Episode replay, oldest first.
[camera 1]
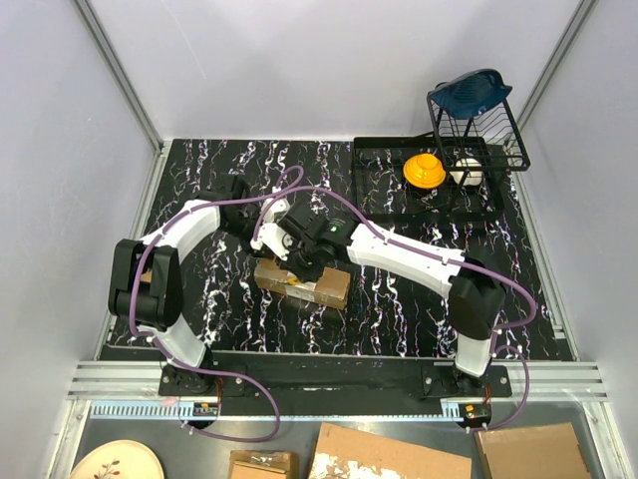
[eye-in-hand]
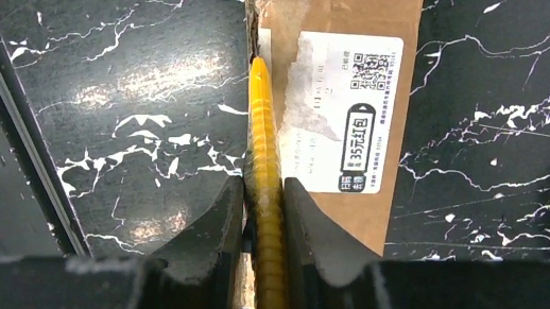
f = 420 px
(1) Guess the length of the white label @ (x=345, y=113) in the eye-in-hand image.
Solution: 76 millimetres.
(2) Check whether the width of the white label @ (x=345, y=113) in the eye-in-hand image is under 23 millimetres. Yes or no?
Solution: No.
